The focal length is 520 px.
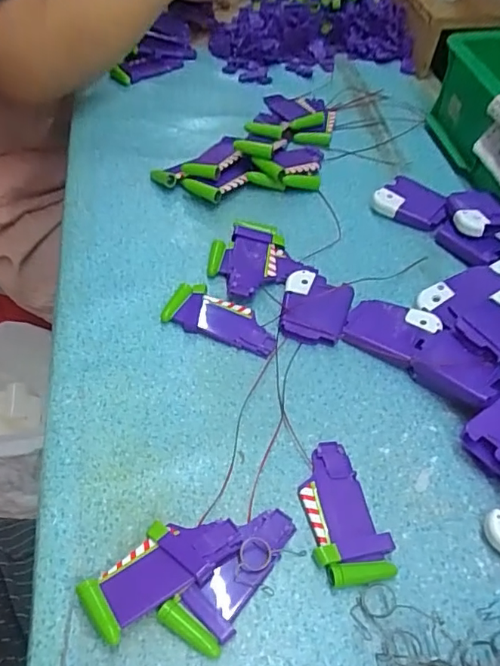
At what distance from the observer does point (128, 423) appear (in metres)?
0.338

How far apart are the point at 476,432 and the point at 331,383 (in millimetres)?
97

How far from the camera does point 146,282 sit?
1.418 ft

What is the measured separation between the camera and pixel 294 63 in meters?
0.694

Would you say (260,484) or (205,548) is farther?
(260,484)

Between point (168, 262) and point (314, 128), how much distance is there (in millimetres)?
234

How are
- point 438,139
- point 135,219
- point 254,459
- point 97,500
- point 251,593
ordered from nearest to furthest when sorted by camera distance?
point 251,593, point 97,500, point 254,459, point 135,219, point 438,139

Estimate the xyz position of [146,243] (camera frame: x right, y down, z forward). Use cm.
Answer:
(-9.4, -7.4, 46.9)

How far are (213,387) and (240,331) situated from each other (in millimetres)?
53

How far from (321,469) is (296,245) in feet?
0.699

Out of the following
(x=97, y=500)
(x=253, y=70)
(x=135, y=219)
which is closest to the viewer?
(x=97, y=500)

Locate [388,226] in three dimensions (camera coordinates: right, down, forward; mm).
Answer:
(120, -88, 496)

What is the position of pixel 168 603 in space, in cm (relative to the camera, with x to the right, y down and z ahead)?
(-4.3, 14.3, 24.9)

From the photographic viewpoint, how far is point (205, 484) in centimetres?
31.0

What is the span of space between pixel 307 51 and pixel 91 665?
0.700 metres

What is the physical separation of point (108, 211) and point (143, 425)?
242 millimetres

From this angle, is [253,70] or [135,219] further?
[253,70]

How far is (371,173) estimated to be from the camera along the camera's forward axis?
0.550 m

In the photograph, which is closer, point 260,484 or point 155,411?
point 260,484

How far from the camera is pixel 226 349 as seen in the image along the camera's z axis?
387 millimetres

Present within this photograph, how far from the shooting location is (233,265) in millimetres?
431

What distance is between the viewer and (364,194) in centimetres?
52.6

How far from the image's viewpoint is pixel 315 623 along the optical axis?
0.847 ft
